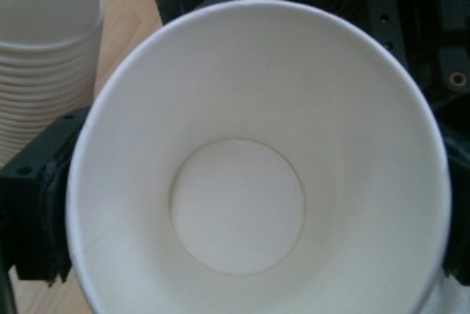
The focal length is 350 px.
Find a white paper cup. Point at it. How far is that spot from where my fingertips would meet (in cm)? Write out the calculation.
Where the fingertips would meet: at (234, 144), depth ≈ 11.4 cm
White paper cup: at (259, 195), depth ≈ 11.2 cm
Ahead = object depth - fingertip depth = 11.2 - 11.4 = -0.2 cm
Right of the fingertips ≈ 0.8 cm
Down from the fingertips ≈ 1.6 cm
Total distance = sqrt(ahead^2 + right^2 + down^2) = sqrt((-0.2)^2 + 0.8^2 + 1.6^2) = 1.8 cm
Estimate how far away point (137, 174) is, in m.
0.09
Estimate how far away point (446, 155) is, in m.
0.07
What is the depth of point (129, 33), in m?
0.33
